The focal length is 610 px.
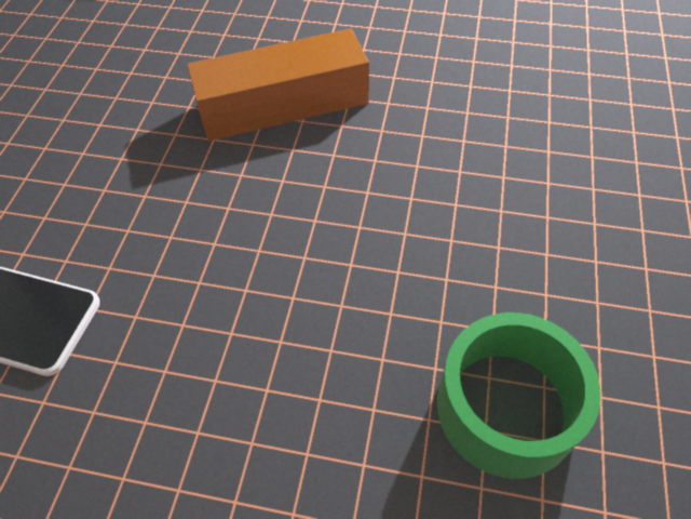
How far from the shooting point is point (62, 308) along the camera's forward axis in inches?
17.93

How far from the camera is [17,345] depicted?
43.9 cm

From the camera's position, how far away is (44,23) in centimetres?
66.8

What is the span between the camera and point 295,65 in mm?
544

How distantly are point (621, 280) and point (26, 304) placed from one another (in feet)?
1.488

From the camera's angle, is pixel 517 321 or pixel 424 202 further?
pixel 424 202

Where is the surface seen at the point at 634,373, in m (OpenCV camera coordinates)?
(0.202, 0.080, 0.425)

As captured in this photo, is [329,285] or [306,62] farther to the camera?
[306,62]

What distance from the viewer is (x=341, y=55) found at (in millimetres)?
550

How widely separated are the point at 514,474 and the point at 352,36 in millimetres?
401

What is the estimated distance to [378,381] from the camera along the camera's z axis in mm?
426

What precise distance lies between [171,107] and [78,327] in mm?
244

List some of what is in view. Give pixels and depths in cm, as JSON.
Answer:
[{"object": "block", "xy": [280, 83], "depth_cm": 53.3}]

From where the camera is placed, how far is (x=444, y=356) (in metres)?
0.435

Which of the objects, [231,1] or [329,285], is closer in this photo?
[329,285]

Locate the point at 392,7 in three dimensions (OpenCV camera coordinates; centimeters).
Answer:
(5.2, -27.8, 67.0)

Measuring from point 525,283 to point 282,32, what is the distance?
1.241 ft

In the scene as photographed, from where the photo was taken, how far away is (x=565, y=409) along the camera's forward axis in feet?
1.335
